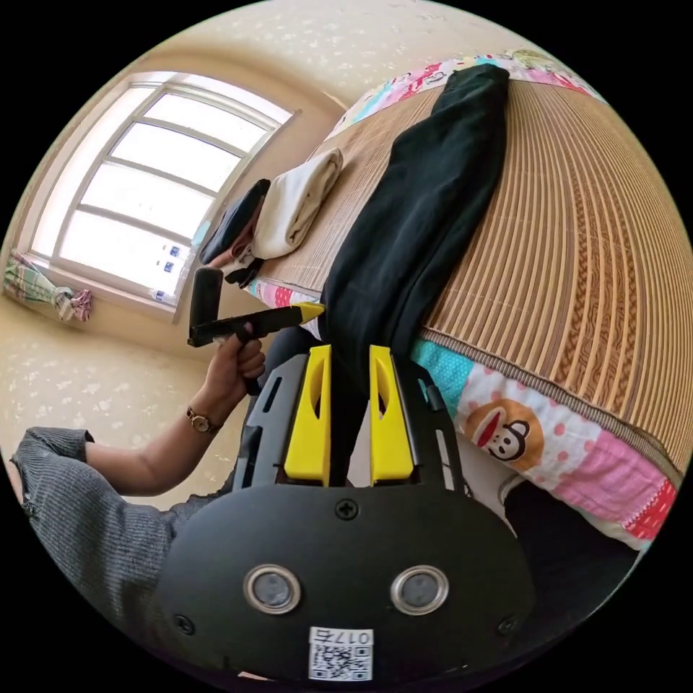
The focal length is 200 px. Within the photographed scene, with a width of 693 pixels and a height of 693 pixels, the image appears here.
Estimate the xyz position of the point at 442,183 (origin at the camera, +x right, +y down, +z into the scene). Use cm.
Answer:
(11.6, -20.5, 17.7)

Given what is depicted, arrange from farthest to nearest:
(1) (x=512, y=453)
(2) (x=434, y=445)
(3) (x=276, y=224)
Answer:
(3) (x=276, y=224)
(1) (x=512, y=453)
(2) (x=434, y=445)

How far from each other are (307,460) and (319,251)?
16.23 inches

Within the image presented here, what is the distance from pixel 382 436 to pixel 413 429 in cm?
1.3

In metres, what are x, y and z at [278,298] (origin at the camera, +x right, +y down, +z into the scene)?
(-0.174, -0.139, 0.488)

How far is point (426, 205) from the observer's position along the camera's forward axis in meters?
0.183

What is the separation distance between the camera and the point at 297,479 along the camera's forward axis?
0.192 ft

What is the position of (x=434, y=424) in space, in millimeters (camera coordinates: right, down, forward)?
(35, 28, 73)

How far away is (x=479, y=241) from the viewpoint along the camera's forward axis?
165mm

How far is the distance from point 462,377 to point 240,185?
182.3cm

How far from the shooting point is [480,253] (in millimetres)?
164

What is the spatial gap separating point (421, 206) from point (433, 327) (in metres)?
0.144

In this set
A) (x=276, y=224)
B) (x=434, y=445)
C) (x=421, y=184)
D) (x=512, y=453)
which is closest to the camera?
(x=434, y=445)

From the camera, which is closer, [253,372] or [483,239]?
[483,239]

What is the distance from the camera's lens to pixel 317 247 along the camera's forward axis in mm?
404

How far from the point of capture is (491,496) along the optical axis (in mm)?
529

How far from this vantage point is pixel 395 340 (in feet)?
0.651

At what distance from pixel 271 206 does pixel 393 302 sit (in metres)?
0.685

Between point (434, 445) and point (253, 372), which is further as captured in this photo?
point (253, 372)

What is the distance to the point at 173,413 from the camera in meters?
0.811

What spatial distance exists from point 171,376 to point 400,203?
1559mm

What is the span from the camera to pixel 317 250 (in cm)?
39.5

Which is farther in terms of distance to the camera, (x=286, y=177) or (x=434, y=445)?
(x=286, y=177)
